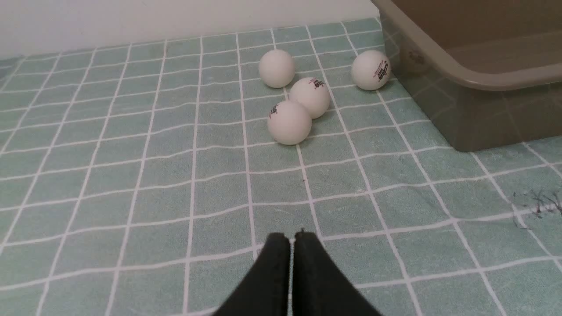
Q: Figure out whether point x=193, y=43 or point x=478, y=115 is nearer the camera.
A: point x=478, y=115
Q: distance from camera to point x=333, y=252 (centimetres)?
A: 26.9 centimetres
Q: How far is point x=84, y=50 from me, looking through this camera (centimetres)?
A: 53.0 centimetres
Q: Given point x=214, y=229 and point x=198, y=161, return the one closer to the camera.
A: point x=214, y=229
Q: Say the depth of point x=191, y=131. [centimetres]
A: 38.4 centimetres
